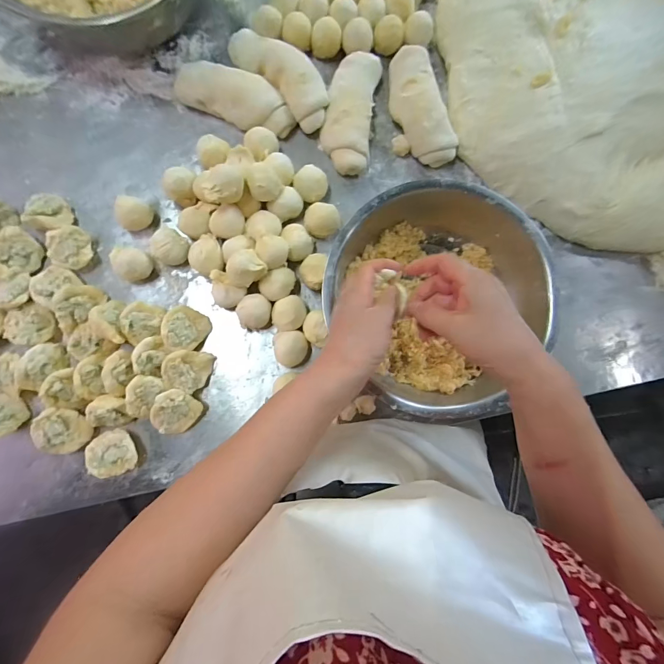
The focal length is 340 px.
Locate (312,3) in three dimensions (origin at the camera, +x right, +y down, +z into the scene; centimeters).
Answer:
(-2.7, -46.0, 48.0)

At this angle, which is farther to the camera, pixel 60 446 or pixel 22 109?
pixel 22 109

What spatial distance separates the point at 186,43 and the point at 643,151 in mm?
661

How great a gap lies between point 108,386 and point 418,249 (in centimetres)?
44.0

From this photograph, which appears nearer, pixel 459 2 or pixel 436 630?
pixel 436 630

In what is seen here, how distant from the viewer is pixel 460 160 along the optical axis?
0.51m

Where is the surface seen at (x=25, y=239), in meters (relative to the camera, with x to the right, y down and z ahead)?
(-0.400, -0.121, 0.447)

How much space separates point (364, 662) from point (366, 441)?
207 millimetres

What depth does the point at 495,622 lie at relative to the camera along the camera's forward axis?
0.520ft

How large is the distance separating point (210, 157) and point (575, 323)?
57.3cm

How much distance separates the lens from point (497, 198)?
42.3 cm

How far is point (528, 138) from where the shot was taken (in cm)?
45.8

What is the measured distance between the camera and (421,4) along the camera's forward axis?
20.74 inches

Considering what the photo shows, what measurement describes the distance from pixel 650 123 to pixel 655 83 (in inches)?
1.95

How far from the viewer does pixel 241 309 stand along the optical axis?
442mm

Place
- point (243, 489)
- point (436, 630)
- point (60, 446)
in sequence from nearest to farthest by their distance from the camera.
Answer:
point (436, 630) < point (243, 489) < point (60, 446)

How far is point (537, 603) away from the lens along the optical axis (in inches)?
6.70

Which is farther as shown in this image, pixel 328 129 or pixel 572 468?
pixel 328 129

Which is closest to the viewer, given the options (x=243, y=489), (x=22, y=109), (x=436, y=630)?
(x=436, y=630)

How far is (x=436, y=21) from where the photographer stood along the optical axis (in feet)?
1.69

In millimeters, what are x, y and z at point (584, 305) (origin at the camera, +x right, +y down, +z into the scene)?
(378, -40, 511)

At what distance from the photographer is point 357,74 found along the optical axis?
0.45 m

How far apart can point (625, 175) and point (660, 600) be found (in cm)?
49.2
